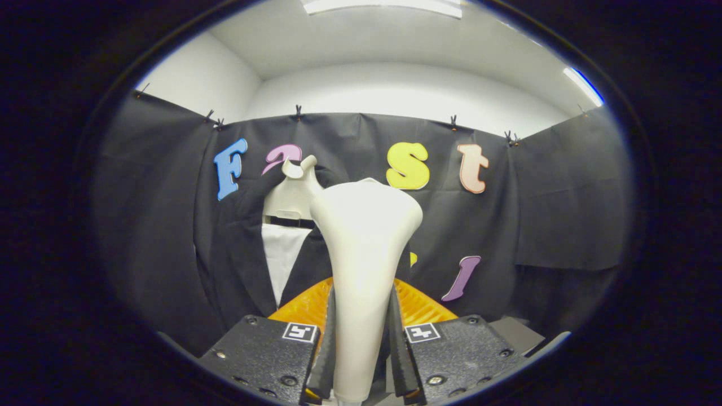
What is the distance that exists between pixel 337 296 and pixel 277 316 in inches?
1.87

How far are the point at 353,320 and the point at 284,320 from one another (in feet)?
0.152

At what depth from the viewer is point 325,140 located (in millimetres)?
799

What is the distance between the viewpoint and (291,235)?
257 mm

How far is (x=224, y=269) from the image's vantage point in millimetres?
222

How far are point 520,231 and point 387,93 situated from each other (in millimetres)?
1187

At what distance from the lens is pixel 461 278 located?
693 mm

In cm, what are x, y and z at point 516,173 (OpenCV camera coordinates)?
(80.0, -19.4, 69.6)

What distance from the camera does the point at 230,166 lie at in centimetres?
70.8

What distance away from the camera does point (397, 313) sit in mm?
83

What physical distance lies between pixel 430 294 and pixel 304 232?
0.704m

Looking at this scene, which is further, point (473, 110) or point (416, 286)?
point (473, 110)

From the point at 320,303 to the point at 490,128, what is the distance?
4.129ft

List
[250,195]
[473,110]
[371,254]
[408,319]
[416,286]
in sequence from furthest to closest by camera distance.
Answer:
[473,110], [416,286], [250,195], [371,254], [408,319]

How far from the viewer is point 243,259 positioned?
0.238 metres

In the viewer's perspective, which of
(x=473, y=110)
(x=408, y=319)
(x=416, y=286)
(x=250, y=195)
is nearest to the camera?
(x=408, y=319)

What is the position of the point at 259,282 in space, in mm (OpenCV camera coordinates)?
(-175, 144, 233)

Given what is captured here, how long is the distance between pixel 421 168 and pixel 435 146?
17.1 cm

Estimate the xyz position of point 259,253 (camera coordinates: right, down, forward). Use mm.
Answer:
(-173, 89, 249)

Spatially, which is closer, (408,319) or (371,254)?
(408,319)

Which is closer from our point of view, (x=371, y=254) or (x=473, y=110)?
(x=371, y=254)

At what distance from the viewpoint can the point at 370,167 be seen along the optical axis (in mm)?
775

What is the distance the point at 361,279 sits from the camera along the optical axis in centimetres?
11.2
